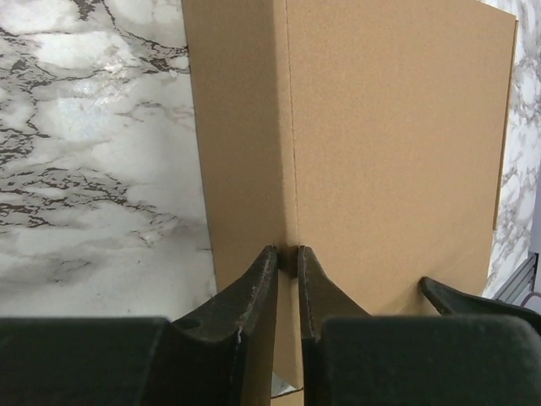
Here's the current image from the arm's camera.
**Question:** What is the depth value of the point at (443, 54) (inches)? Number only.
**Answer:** 7.7

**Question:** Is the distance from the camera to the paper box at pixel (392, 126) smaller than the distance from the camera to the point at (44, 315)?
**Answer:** no

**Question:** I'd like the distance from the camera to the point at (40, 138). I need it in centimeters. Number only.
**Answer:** 14.0

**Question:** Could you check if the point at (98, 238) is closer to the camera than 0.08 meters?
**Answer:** no

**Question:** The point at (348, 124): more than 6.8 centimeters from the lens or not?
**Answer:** yes

